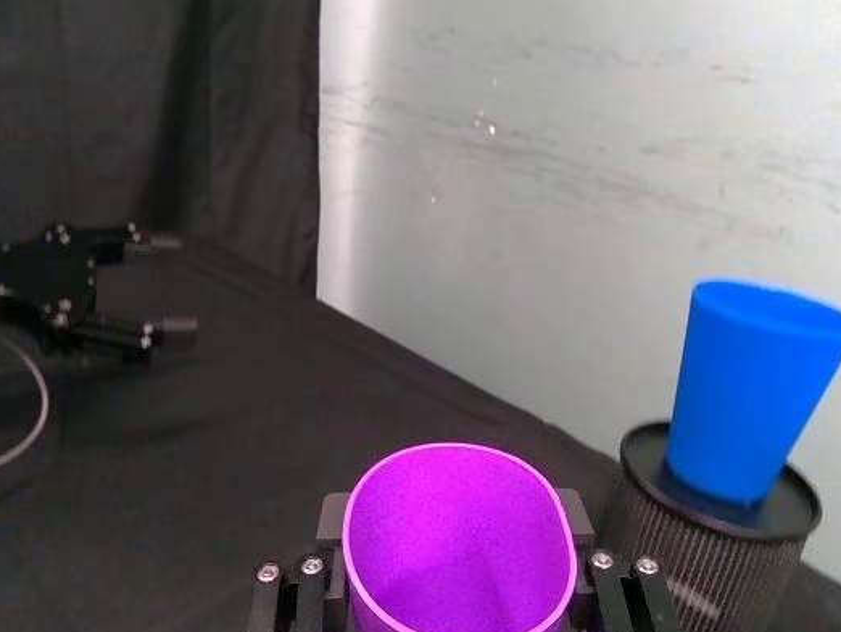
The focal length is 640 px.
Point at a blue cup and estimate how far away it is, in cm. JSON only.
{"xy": [766, 349], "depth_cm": 23.7}
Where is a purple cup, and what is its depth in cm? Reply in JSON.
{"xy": [461, 558], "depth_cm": 16.9}
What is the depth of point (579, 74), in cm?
73.7
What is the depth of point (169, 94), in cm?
79.9
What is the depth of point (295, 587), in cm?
13.7
